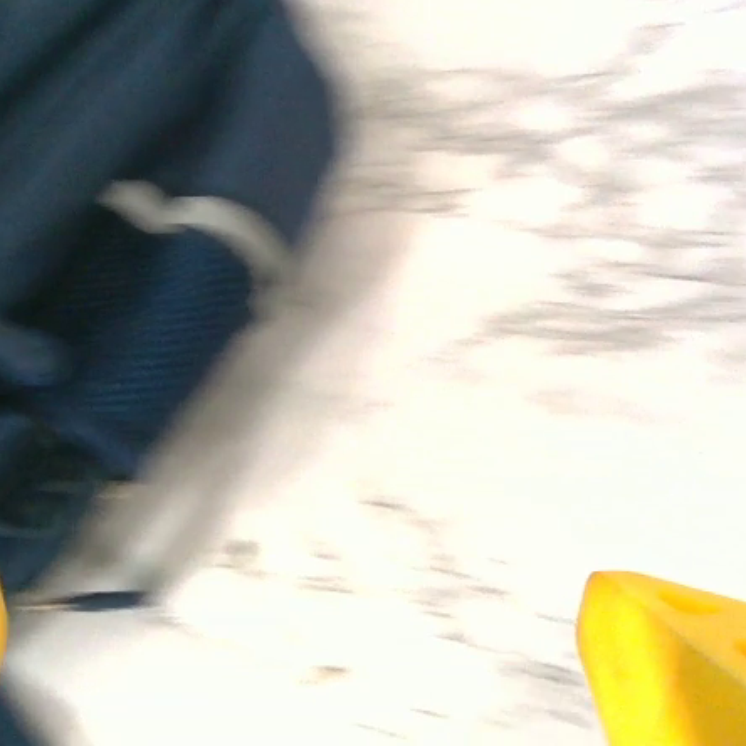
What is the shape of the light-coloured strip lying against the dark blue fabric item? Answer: Narrow and curved
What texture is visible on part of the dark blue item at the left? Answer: Fine ridges or ribbing
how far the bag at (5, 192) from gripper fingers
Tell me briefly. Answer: About 149 millimetres from the bag at (5, 192).
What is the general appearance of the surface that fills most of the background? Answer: Pale, with blurry grey marks
